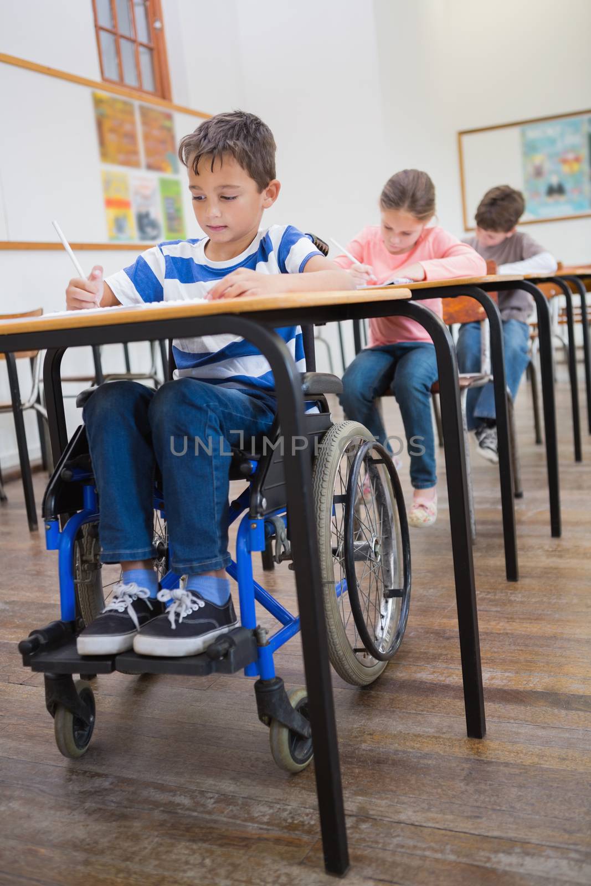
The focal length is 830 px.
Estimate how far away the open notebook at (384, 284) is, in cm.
170.0
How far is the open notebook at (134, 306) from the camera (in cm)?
98.1
